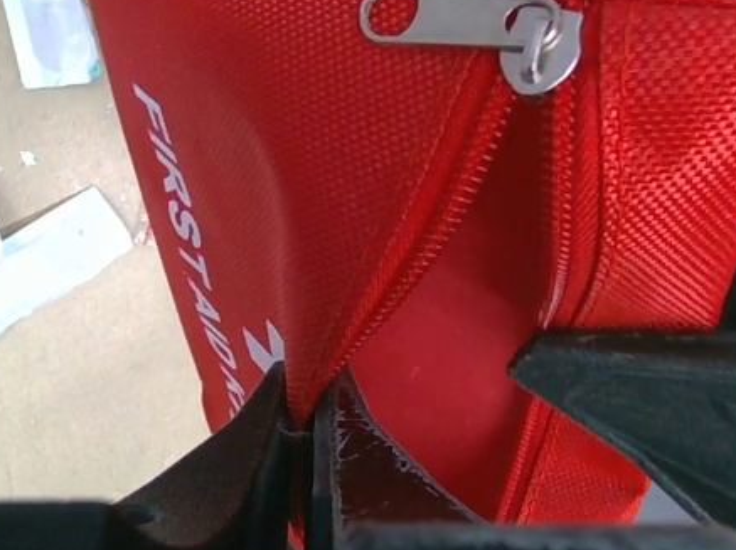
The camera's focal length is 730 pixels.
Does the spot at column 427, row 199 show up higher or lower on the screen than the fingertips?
The spot at column 427, row 199 is higher in the photo.
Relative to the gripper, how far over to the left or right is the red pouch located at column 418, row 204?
I'd say 0.017 meters to the right.
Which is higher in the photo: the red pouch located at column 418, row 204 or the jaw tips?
The red pouch located at column 418, row 204 is higher in the photo.
